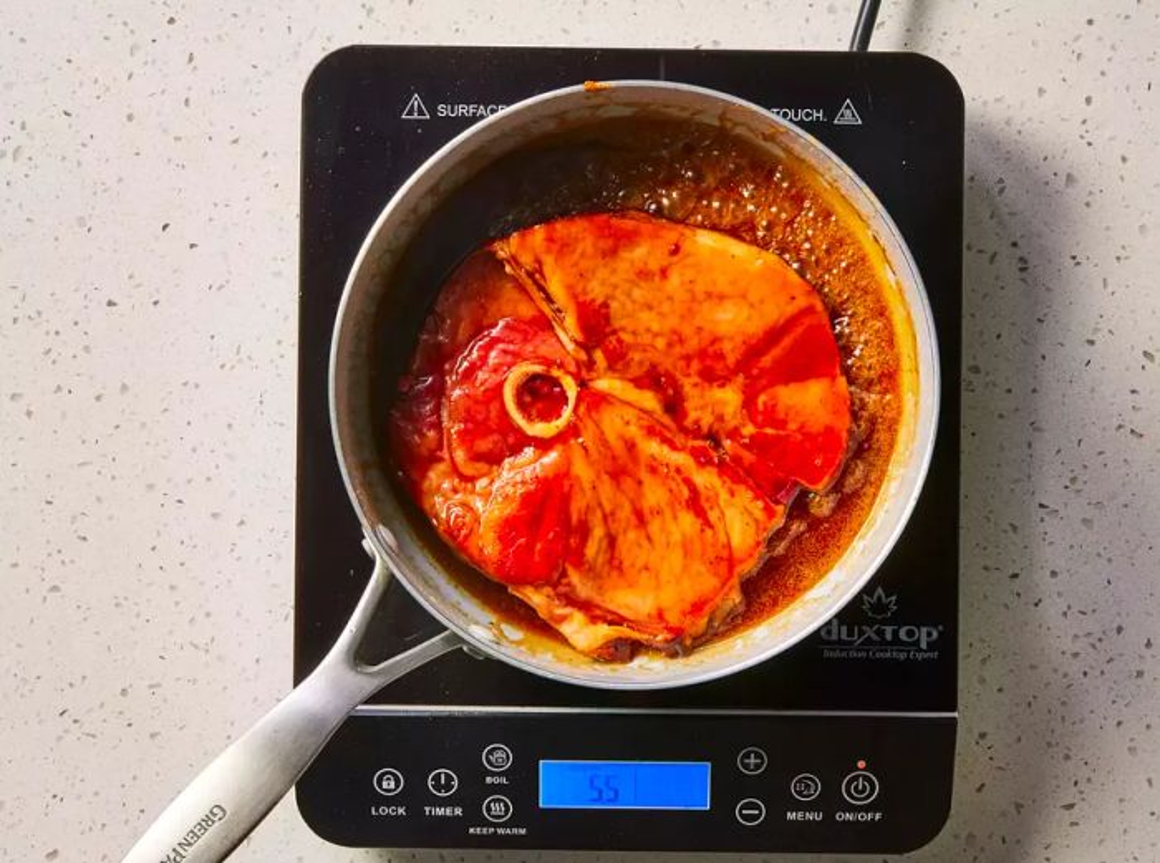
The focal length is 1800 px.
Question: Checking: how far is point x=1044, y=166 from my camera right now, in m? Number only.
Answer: 0.816

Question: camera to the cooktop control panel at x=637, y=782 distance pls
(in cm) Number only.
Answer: 78.5

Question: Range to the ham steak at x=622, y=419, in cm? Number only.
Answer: 74.2

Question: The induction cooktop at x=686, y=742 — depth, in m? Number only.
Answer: 0.782

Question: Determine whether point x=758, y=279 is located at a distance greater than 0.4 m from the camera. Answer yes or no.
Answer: yes

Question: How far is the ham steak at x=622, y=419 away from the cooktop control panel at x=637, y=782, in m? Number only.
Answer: 0.164

